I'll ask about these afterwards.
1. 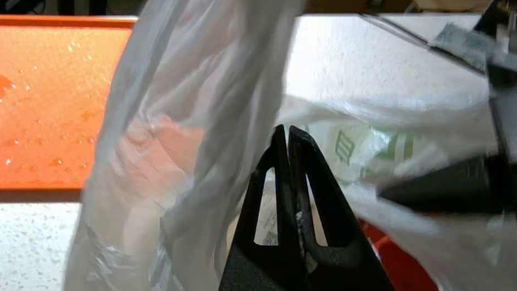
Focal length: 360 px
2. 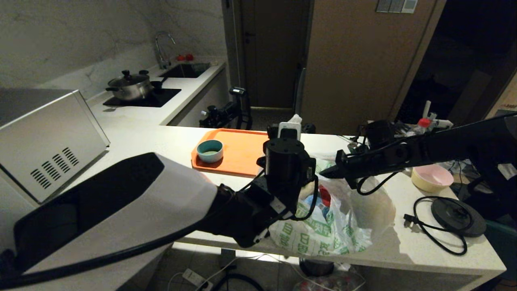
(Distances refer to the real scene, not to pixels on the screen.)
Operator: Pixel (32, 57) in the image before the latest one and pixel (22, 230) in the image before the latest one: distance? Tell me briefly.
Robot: Close to 27.0 cm.
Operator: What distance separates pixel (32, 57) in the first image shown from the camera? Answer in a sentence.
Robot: It's 49.4 cm away.
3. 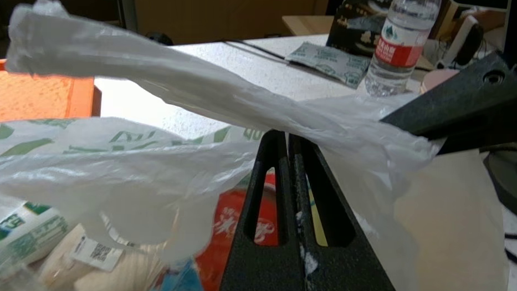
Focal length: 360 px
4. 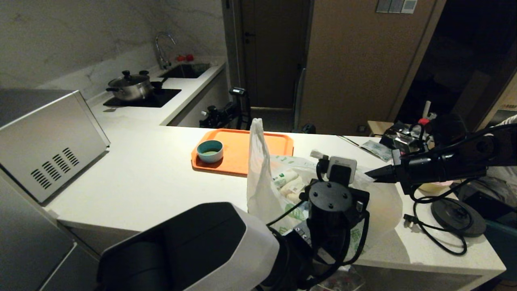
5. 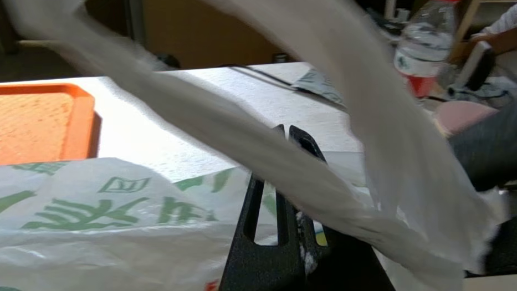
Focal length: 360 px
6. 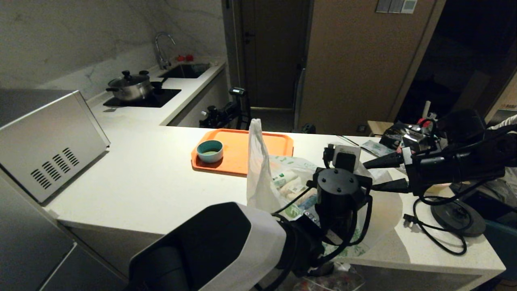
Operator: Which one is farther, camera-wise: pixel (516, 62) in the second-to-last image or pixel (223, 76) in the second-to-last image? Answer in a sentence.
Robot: That would be pixel (516, 62) in the second-to-last image.
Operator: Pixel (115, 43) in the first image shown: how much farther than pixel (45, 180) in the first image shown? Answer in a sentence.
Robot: My estimate is 15.3 cm.
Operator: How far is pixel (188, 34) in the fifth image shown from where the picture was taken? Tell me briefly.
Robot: Roughly 155.5 cm from the viewpoint.
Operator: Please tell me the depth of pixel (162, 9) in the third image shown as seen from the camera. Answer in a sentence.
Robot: Pixel (162, 9) in the third image shown sits about 150.2 cm away.
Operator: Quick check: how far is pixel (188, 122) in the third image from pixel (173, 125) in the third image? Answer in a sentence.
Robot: My estimate is 2.0 cm.
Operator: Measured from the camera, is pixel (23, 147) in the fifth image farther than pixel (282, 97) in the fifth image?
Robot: No.
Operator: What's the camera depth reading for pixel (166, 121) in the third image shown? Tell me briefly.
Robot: Around 50.0 cm.
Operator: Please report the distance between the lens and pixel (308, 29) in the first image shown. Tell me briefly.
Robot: Looks like 60.3 cm.
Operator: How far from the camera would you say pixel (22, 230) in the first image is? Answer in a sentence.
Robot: The depth is 34.2 cm.
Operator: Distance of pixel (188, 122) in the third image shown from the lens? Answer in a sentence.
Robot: The camera is 50.1 cm from pixel (188, 122) in the third image shown.
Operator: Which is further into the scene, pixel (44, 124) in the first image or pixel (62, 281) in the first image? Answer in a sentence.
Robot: It's pixel (44, 124) in the first image.
